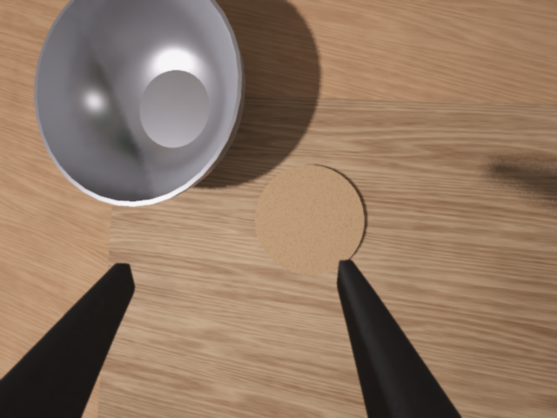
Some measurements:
The z-distance from the camera to the point at (233, 78) is 29.4 centimetres.
The point at (432, 311) is at a depth of 28.6 centimetres.
Looking through the camera, the coaster at (309, 219) is about 30.3 centimetres away.
